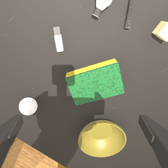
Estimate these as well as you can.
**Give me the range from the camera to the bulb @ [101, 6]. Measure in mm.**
The distance between the lens and the bulb @ [101, 6] is 256 mm.

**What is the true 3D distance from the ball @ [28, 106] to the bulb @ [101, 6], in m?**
The Euclidean distance from the ball @ [28, 106] to the bulb @ [101, 6] measures 0.254 m.

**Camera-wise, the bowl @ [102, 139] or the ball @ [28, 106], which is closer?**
The nearer to the camera, of the bowl @ [102, 139] and the ball @ [28, 106], is the ball.

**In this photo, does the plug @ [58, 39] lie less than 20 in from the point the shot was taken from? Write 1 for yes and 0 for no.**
1

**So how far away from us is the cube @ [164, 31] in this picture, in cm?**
The camera sees the cube @ [164, 31] at a depth of 27.6 cm.

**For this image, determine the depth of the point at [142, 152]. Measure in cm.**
From the lens, the point at [142, 152] is about 46.8 cm away.

